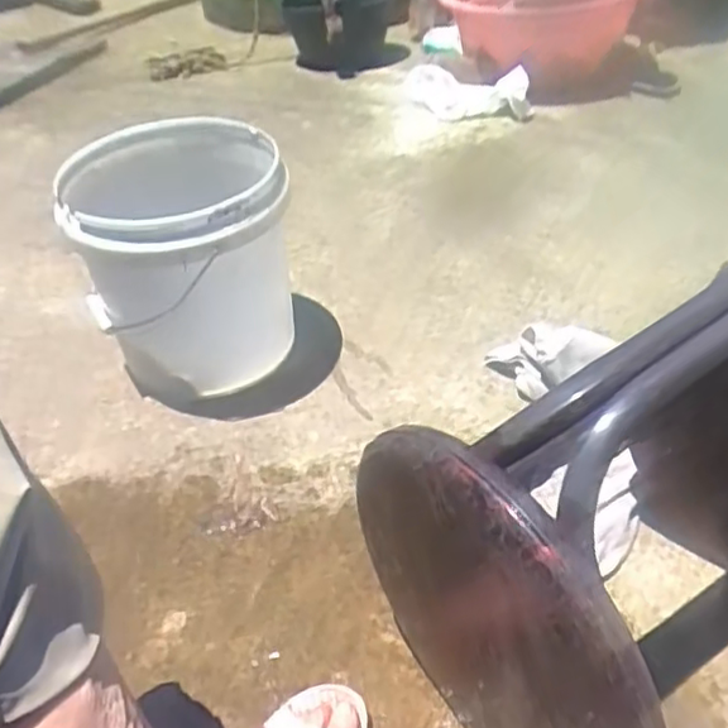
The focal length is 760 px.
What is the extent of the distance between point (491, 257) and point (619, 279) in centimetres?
19.0

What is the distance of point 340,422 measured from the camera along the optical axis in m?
0.953

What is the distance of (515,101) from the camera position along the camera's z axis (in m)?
1.523

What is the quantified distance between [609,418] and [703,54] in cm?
137.5

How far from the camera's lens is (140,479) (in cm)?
90.3

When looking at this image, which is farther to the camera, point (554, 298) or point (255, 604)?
point (554, 298)

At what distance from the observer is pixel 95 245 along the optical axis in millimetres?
848

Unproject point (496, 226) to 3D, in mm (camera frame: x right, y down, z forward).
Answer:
(210, -219, 1219)

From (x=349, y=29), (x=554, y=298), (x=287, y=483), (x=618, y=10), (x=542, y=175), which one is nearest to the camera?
(x=287, y=483)

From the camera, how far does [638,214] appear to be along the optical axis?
1.218m

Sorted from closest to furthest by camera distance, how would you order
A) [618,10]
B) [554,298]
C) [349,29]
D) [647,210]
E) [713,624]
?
1. [713,624]
2. [554,298]
3. [647,210]
4. [618,10]
5. [349,29]

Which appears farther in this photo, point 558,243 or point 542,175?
point 542,175

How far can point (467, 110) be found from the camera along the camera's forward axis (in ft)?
5.061

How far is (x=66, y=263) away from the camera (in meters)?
1.295

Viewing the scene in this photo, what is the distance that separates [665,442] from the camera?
710 millimetres

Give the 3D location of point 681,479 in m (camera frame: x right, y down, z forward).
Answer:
(0.304, 0.110, 0.731)

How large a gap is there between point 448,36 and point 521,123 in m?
0.620

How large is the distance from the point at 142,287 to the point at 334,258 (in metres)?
0.419

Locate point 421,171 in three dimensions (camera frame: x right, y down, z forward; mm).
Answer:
(107, -360, 1428)

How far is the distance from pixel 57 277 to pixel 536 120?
925 millimetres

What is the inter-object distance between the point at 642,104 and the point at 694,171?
8.95 inches

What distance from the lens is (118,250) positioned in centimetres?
85.1

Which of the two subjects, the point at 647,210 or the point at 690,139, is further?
the point at 690,139
